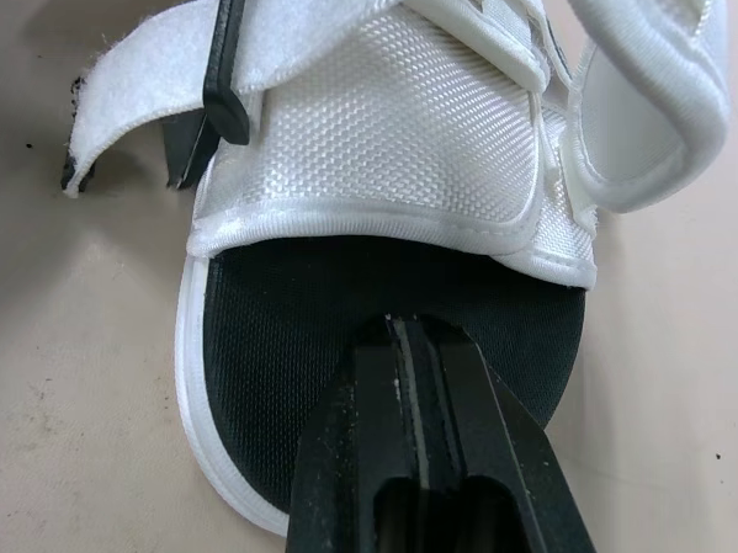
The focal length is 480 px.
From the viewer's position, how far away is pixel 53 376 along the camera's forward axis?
3.47 inches

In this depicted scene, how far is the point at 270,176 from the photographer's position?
0.247ft

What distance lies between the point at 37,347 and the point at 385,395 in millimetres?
70

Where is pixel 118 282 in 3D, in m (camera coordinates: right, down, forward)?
(-0.052, 0.001, 0.099)

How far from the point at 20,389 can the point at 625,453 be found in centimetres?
14.6

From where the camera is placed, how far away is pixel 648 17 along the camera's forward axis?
63 mm

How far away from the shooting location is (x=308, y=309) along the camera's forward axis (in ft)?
0.30

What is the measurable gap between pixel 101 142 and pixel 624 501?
149 mm

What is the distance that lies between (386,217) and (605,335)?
105 millimetres

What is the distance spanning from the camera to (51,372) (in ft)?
0.29

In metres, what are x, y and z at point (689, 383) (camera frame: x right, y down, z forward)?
(0.105, 0.035, 0.156)

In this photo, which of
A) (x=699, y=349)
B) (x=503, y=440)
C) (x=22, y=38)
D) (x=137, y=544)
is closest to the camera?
(x=503, y=440)

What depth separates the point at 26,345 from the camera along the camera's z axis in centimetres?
8.9

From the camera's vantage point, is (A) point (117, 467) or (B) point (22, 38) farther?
(B) point (22, 38)

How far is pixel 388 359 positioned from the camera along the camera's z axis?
7.2 centimetres

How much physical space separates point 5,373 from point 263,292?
4.9cm

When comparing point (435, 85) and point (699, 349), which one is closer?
point (435, 85)

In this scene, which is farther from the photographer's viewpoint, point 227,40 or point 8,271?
point 8,271

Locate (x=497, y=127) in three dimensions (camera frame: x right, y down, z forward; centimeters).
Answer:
(2.6, -3.0, 9.8)

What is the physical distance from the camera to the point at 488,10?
0.10 metres

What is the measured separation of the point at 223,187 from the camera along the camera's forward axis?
78mm

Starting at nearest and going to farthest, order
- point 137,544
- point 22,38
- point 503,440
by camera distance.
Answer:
point 503,440 < point 137,544 < point 22,38

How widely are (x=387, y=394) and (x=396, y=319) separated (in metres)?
0.02
